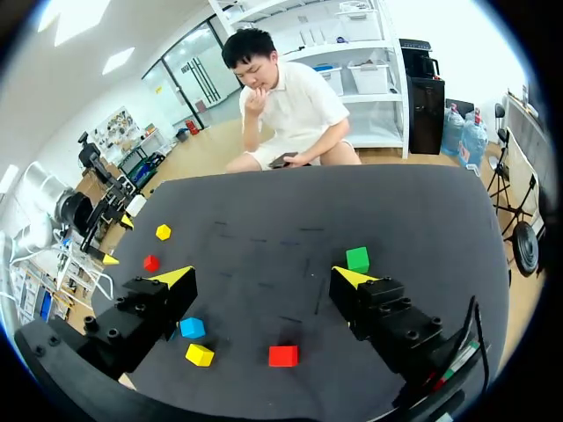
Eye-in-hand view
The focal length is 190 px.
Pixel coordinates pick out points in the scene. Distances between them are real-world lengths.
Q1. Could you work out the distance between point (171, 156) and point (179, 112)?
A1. I get 122.9 cm.

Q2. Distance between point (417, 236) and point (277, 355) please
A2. That's roughly 27.5 cm.

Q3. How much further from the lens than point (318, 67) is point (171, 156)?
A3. Looks like 285.3 cm.

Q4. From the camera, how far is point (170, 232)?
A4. Looks like 48.8 cm.

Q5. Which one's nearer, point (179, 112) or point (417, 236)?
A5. Point (417, 236) is closest.

